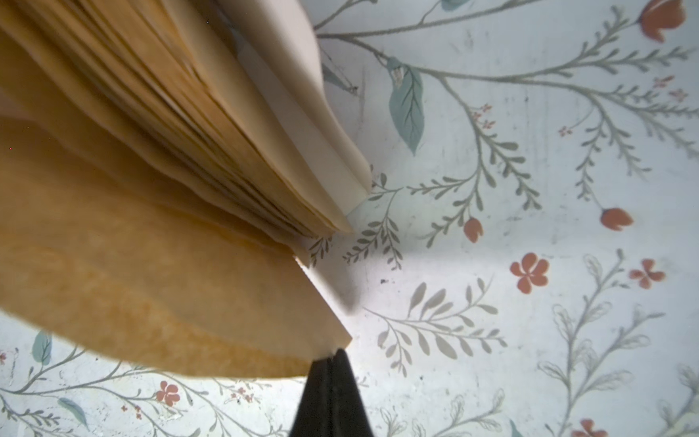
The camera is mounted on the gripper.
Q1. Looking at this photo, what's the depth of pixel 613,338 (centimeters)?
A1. About 13.0 cm from the camera.

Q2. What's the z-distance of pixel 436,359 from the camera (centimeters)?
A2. I'd say 13.9 cm.

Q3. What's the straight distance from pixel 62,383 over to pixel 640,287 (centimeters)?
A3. About 32.5 cm, straight-line.

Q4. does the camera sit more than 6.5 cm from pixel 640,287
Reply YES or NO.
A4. YES

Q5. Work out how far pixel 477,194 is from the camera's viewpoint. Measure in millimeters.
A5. 126 mm, roughly.

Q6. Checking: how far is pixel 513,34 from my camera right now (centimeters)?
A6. About 11.5 cm from the camera.

